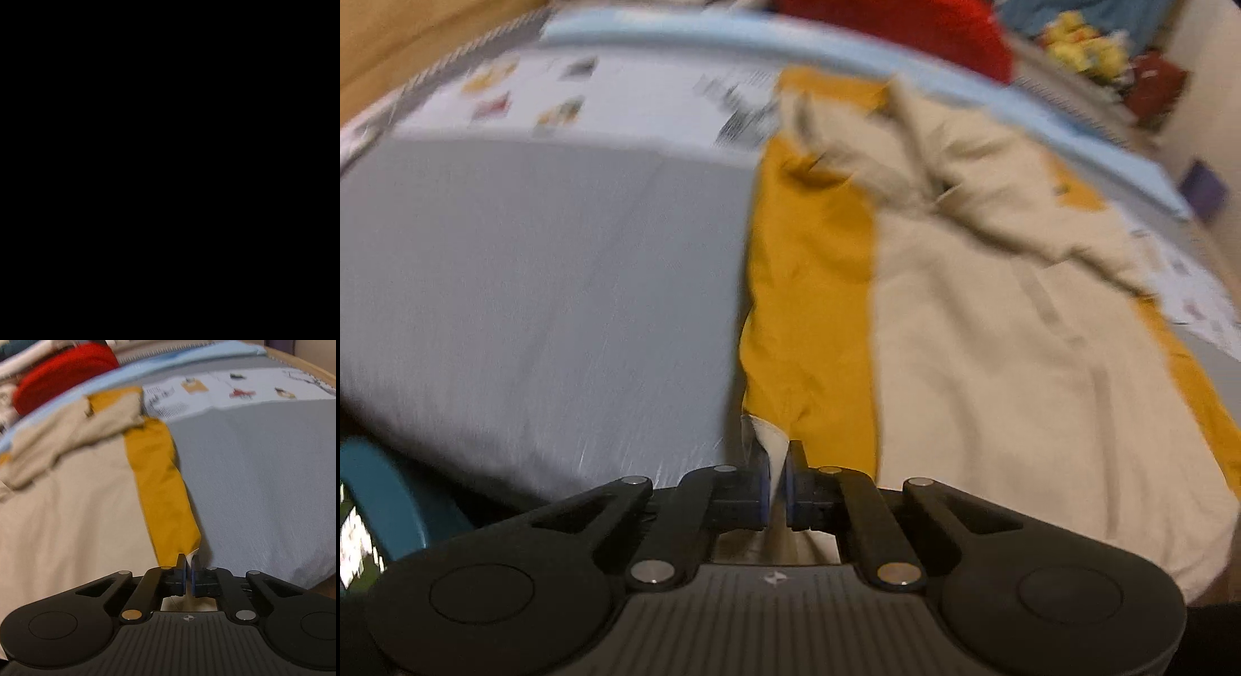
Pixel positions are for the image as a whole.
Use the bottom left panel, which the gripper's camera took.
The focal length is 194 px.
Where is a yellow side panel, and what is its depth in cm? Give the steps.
Location: (163, 494)
Endpoints: (138, 497), (184, 484)
Size in pixels = √((184 − 138)² + (497 − 484)²) = 48 px
Real size ≈ 6.4 cm
Depth = focal length × real size ÷ size in pixels = 194 × 6.4 ÷ 48 = 25.9 cm
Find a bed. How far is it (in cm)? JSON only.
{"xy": [281, 474], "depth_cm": 25.4}
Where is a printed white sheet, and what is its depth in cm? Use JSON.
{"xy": [230, 391], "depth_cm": 43.3}
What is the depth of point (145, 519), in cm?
23.3
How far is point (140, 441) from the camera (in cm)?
32.7
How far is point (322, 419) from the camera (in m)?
0.332
